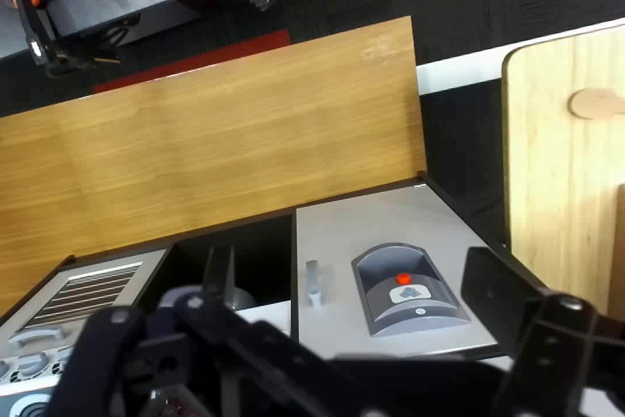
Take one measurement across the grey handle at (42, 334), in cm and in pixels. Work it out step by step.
Real span ≈ 9.4 cm
Edges: (9, 341), (63, 330)
Span in the image = √((63 − 9)² + (341 − 330)²) = 55 px
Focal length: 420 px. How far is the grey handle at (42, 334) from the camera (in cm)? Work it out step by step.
Distance = focal length × real span ÷ span in the image = 420 × 9.4 ÷ 55 = 71.8 cm
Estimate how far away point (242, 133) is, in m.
0.958
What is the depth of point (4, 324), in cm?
82.1
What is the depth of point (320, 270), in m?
0.653
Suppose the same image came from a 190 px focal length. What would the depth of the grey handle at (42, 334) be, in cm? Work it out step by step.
Distance = focal length × real span ÷ span in the image = 190 × 9.4 ÷ 55 = 32.5 cm
